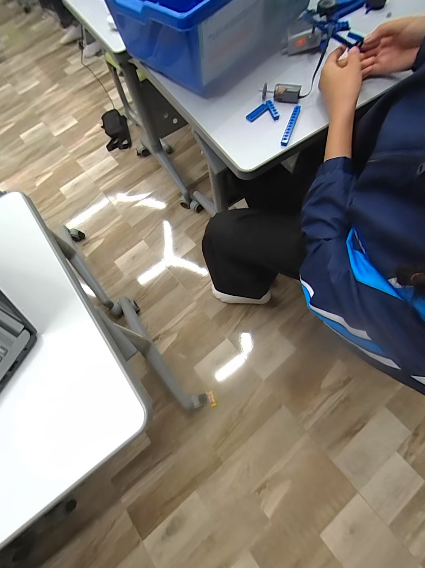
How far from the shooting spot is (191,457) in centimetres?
81.1

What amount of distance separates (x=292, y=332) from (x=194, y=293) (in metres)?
0.412

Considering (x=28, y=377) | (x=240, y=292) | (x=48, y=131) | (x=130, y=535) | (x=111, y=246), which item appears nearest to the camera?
(x=28, y=377)

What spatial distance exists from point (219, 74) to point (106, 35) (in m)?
0.410

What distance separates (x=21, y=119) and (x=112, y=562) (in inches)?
87.61

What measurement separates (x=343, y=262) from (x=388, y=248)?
0.342ft

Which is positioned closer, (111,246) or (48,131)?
(111,246)

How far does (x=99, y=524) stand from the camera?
78.9cm

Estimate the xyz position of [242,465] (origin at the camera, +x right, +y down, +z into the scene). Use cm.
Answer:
(9.7, 58.3, 79.6)

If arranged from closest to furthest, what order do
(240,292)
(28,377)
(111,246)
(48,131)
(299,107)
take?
1. (28,377)
2. (299,107)
3. (240,292)
4. (111,246)
5. (48,131)

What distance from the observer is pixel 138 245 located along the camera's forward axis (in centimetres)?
113.7

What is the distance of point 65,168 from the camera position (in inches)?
50.89

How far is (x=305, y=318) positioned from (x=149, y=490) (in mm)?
780

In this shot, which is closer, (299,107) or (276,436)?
(299,107)

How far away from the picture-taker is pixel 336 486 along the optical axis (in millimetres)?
784

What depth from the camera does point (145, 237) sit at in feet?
3.794

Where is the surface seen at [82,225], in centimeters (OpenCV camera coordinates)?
(-62.7, -28.1, 119.0)

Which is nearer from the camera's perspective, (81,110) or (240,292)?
(240,292)

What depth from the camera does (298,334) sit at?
0.928m

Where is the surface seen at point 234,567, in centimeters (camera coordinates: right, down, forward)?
(6.2, 80.9, 70.7)

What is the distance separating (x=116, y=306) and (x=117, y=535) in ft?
2.423

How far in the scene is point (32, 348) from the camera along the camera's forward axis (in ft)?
1.162

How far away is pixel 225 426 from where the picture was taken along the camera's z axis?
0.847 m
